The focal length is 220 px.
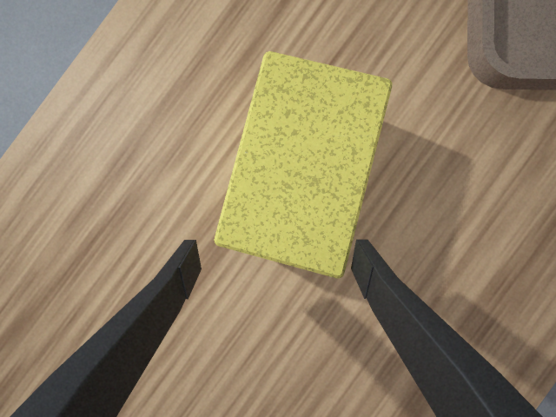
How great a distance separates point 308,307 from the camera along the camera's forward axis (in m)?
0.153

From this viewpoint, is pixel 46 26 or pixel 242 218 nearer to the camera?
pixel 242 218

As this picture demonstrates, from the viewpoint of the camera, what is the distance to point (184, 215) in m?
0.158

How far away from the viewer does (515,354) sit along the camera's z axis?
14.8 cm

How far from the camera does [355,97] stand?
0.380 feet

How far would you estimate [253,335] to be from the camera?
0.505 feet

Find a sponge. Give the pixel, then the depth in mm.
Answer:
(303, 163), 116 mm

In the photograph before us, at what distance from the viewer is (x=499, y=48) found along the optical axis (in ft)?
0.496

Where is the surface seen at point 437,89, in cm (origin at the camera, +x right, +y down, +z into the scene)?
(11.1, -8.2, 15.5)

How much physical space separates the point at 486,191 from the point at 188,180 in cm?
20.6

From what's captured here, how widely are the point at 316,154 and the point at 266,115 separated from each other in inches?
1.32

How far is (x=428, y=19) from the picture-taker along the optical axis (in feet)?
0.514

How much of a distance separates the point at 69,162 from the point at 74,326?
11.7 centimetres

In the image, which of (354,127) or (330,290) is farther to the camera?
(330,290)

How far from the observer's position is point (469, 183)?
0.152 metres

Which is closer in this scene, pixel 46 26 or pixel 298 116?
pixel 298 116

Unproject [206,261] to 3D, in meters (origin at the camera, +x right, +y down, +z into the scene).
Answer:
(-0.050, 0.037, 0.157)

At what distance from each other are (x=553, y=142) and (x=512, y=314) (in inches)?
4.70
